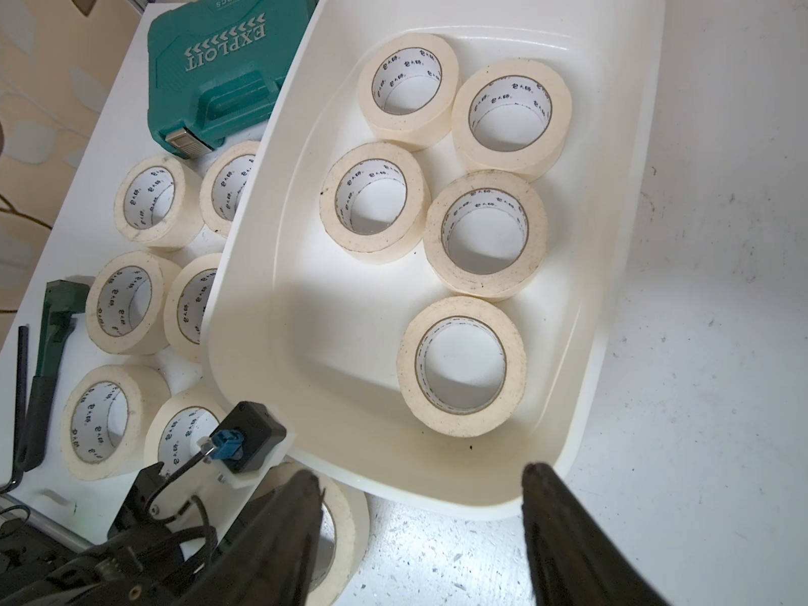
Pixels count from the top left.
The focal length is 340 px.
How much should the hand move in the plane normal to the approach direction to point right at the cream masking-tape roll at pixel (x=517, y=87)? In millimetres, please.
Right by 108 mm and up by 113 mm.
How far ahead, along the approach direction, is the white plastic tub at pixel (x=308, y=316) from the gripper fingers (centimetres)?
26.9 cm.
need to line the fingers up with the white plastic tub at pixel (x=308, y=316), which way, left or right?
Left.
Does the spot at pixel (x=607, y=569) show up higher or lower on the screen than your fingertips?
Lower.
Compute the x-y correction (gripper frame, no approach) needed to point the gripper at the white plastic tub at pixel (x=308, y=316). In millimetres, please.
Left by 119 mm and down by 100 mm.
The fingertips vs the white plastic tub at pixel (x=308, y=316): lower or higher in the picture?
Lower.
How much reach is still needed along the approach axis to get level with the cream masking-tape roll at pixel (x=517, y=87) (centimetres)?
35.3 cm.
